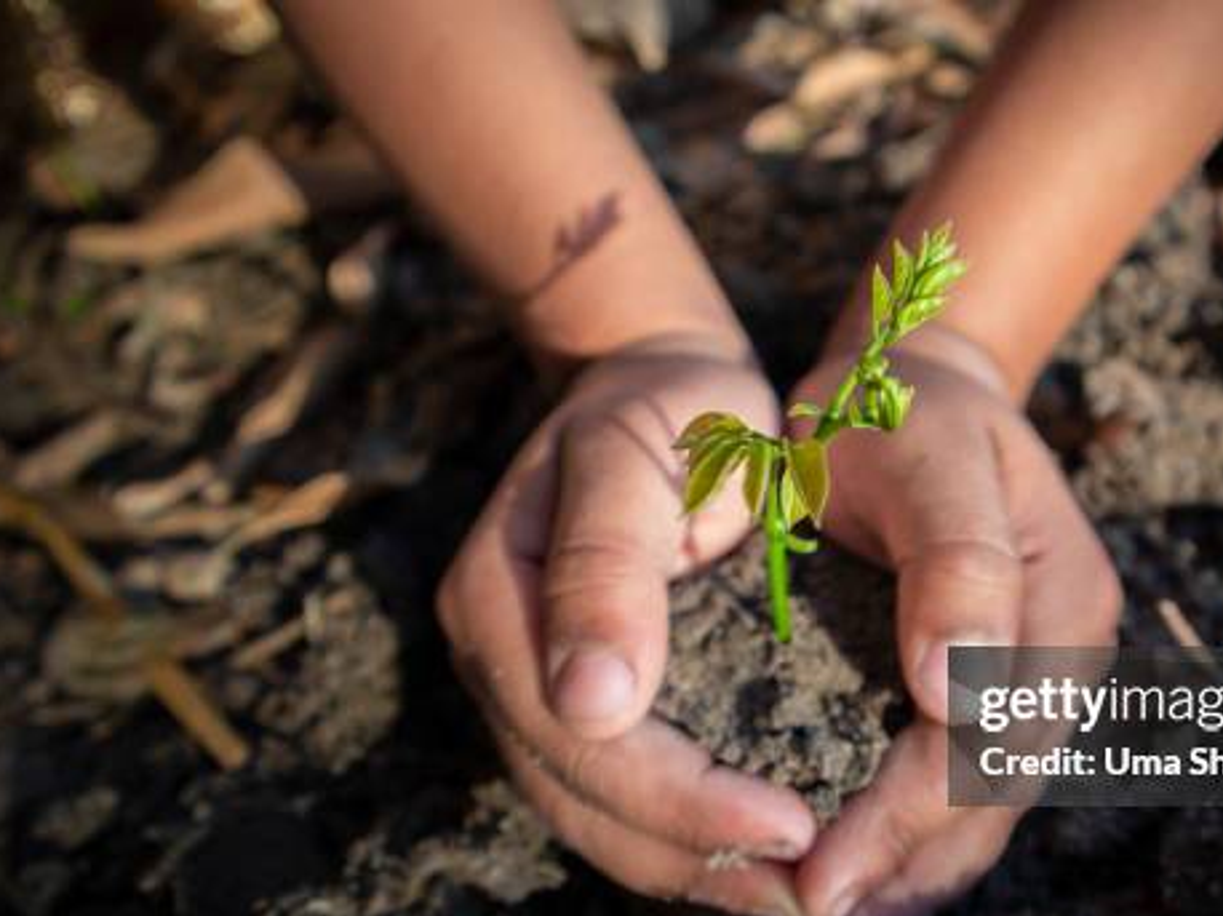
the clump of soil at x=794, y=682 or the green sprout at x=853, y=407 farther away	clump of soil
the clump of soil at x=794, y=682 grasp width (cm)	5.3
